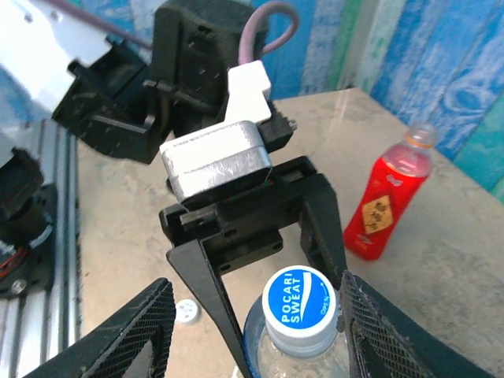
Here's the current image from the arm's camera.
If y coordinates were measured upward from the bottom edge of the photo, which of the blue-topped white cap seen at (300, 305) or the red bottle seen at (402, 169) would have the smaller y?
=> the blue-topped white cap
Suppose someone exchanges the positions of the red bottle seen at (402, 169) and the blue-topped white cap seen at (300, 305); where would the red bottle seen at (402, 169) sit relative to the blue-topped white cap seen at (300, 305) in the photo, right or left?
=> left
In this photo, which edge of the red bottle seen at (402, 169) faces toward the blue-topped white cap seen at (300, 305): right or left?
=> left
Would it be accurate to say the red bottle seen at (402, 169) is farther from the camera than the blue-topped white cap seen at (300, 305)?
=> yes
